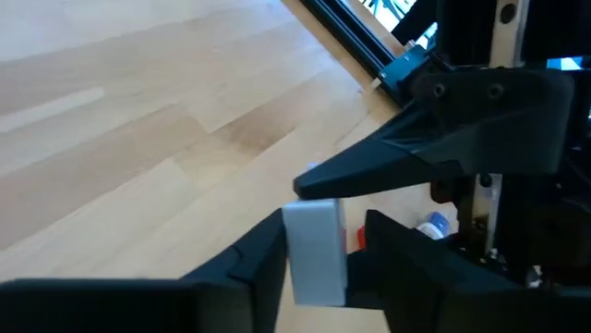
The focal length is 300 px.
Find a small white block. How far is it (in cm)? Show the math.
Position in the image: (314, 254)
Opposite edges: (312, 200), (318, 305)
Span in the image = sqrt((318 - 312)^2 + (305 - 200)^2) = 105 px
Real span: about 3.4 cm
Depth = focal length * real span / span in the image = 300 * 3.4 / 105 = 9.7 cm
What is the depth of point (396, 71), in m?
0.50
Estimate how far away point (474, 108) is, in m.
0.11
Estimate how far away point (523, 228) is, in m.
0.12
